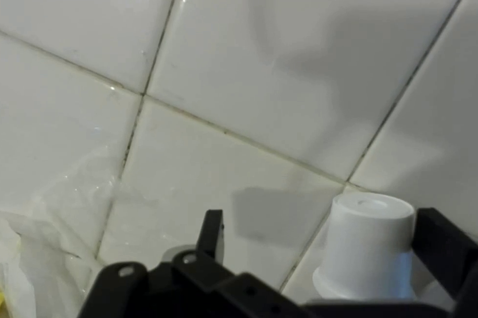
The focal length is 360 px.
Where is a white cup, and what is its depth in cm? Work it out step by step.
Location: (367, 248)
Edge pixels: (324, 244), (411, 246)
Span in pixels = √((411 - 324)² + (246 - 244)²) = 87 px
True span ≈ 3.8 cm
Distance from the camera = focal length · true span / span in pixels = 360 · 3.8 / 87 = 15.7 cm
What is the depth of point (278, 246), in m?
0.202
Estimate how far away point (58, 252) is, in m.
0.215
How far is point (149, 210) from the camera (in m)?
0.199
